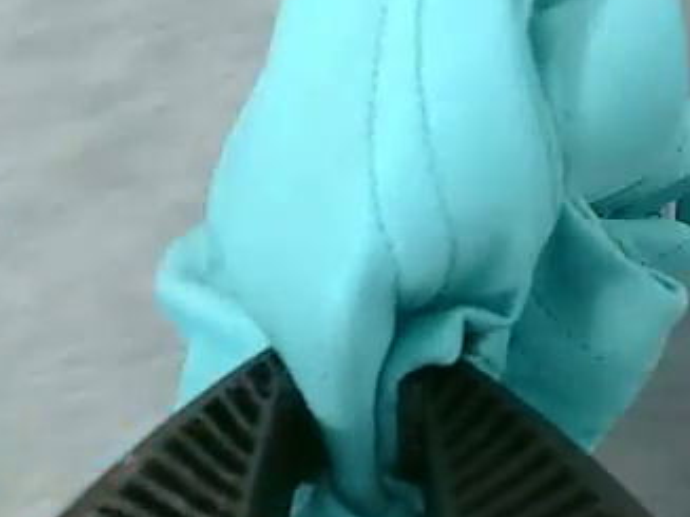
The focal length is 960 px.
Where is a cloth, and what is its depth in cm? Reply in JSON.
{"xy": [475, 167], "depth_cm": 11.3}
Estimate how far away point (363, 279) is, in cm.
11.5
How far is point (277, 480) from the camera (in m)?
0.108
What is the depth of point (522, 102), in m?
0.114
